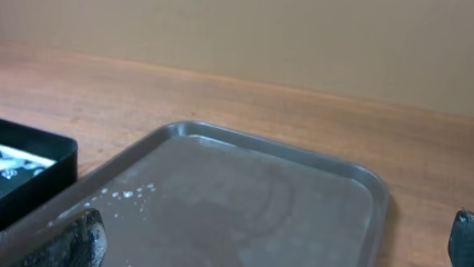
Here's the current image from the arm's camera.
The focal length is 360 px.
- the tray at (244, 217) along-axis offset from the fingertips: 20.1 cm
- the tray at (244, 217) L/R of the jaws: left
